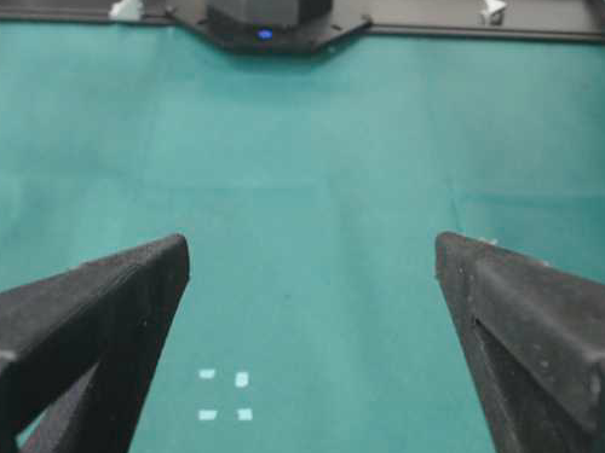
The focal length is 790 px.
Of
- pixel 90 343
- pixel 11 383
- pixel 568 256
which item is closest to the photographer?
pixel 11 383

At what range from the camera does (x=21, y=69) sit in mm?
662

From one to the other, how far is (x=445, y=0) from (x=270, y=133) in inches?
11.60

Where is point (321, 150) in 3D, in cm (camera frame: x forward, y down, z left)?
(60.7, -5.9, -1.4)

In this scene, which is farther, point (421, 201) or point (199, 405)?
point (421, 201)

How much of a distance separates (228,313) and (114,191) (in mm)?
139

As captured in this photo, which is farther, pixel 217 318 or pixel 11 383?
pixel 217 318

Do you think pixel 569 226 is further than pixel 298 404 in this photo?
Yes

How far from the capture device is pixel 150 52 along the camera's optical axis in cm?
69.5

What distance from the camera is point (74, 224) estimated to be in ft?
1.74

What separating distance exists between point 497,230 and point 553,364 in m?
0.47

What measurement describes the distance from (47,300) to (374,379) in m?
0.36

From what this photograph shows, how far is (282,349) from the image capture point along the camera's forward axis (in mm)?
462

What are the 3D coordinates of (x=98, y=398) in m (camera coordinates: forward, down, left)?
(0.126, 0.027, 0.032)

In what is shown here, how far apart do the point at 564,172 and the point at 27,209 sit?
1.300 feet

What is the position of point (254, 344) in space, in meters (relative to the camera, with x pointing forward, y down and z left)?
(0.463, 0.069, 0.028)

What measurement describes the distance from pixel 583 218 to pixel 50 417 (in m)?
0.51

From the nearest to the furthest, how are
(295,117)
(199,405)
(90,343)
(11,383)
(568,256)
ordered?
(11,383)
(90,343)
(199,405)
(568,256)
(295,117)

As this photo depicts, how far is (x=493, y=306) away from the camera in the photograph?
121 millimetres

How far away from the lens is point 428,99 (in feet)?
2.20

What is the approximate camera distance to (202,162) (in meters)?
0.59

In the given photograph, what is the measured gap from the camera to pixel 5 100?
628 millimetres

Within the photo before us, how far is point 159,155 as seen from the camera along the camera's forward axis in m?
0.59
